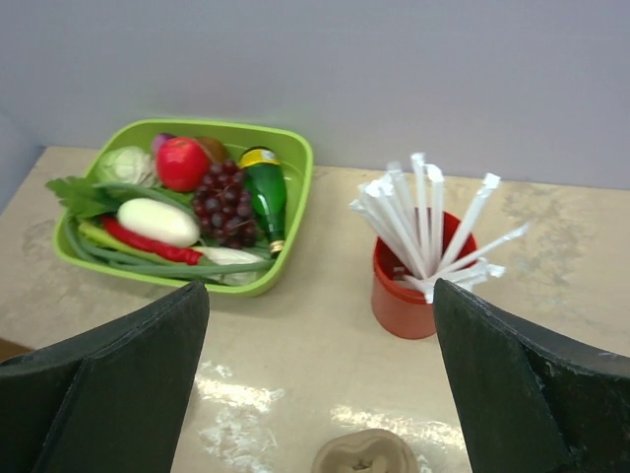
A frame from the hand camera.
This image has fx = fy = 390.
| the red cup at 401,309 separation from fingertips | 0.30 m |
